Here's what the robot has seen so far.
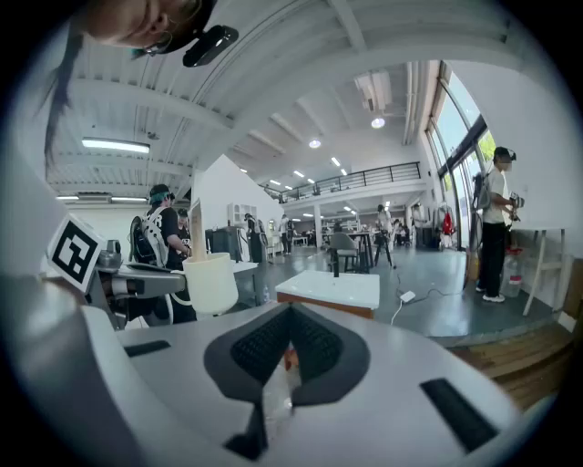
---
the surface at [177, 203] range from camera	4.1 m
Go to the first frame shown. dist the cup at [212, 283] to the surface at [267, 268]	3.2 m
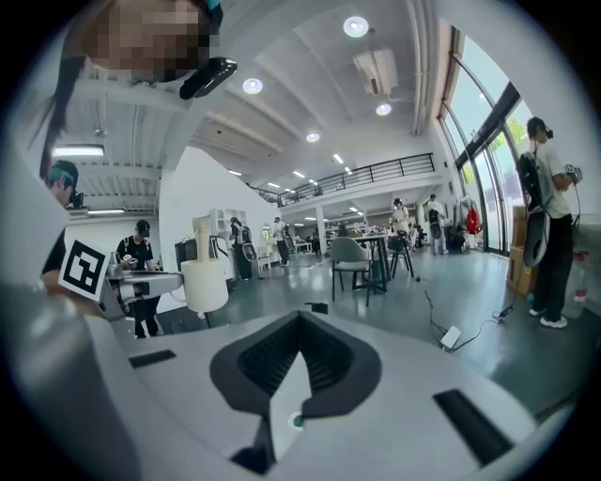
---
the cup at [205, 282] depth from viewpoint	0.2 m
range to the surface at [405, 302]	1.3 m
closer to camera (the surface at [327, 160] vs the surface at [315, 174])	the surface at [327, 160]
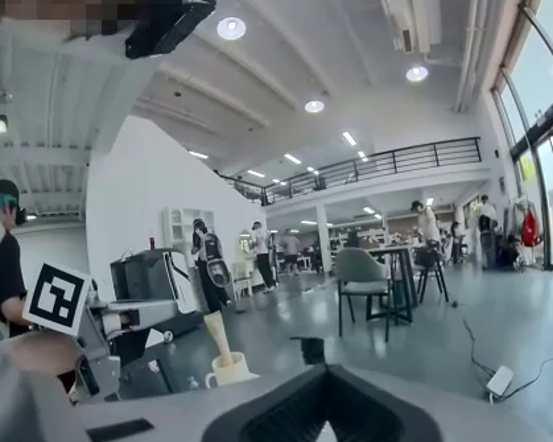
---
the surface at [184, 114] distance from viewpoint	6.4 m
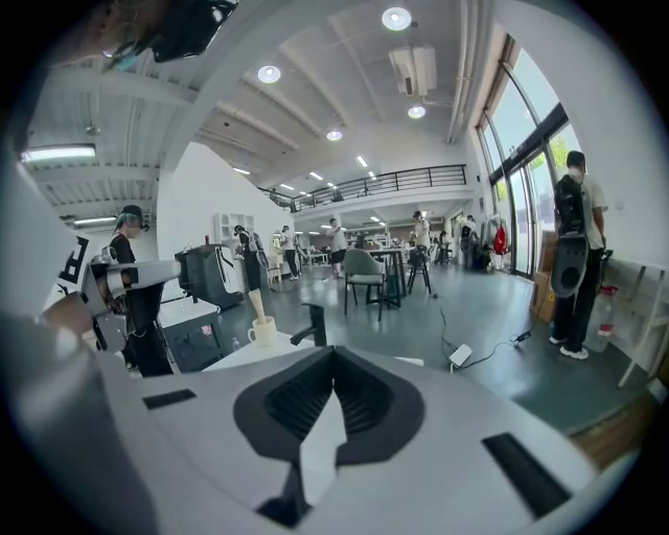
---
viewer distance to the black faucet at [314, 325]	0.4 m
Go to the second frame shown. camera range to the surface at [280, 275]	3.2 m
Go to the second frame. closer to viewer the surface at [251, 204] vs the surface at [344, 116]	the surface at [251, 204]
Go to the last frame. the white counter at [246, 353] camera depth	0.5 m
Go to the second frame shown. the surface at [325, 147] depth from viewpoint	6.2 m
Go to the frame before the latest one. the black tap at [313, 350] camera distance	0.3 m
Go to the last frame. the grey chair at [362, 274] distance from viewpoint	1.6 m
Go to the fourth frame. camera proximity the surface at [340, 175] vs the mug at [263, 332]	the mug at [263, 332]
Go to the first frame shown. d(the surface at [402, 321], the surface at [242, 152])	8.8 m
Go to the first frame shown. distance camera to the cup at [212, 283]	0.2 m
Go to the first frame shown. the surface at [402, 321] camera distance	0.9 m
